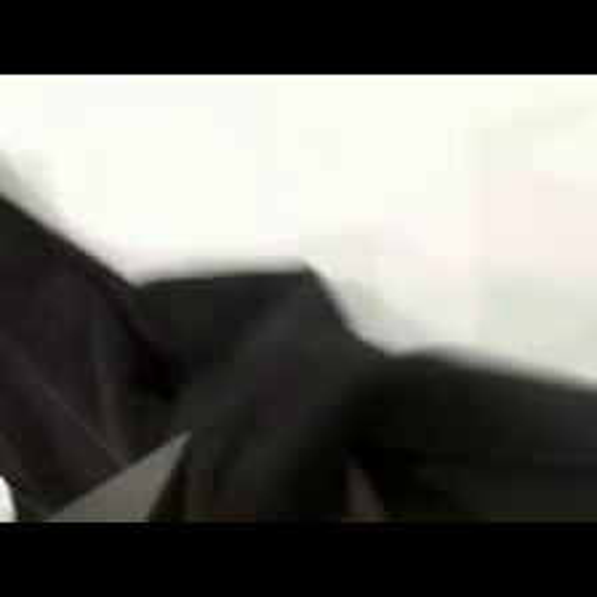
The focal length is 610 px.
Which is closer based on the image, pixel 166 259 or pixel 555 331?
pixel 555 331

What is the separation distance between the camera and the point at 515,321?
20.6cm

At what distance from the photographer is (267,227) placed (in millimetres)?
280

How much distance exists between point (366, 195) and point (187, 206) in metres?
0.114

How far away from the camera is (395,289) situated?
23.7 cm

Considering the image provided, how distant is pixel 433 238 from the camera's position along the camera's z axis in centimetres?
22.1

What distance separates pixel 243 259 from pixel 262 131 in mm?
61

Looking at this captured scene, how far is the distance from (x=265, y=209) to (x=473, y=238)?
10.1 cm

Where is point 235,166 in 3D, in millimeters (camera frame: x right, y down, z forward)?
(-11, -77, 285)

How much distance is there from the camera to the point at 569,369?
0.197 meters

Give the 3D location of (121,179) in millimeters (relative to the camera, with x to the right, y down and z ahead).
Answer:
(-81, -89, 358)

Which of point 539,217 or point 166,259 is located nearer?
point 539,217

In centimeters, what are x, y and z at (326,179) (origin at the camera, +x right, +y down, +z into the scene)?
(2.7, -6.2, 24.9)

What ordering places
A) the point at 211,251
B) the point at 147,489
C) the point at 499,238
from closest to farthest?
the point at 147,489
the point at 499,238
the point at 211,251

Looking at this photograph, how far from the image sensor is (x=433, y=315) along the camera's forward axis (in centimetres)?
22.8

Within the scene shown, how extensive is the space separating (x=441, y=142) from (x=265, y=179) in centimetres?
8.8

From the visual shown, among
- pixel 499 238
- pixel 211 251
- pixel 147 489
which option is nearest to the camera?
pixel 147 489

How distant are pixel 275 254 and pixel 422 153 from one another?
3.41 inches

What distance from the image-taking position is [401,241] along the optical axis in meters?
0.231

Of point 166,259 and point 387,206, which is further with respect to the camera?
point 166,259

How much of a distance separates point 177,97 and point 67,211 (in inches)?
5.71

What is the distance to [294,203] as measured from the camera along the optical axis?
26.5 centimetres

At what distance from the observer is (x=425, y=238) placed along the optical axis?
22.3cm
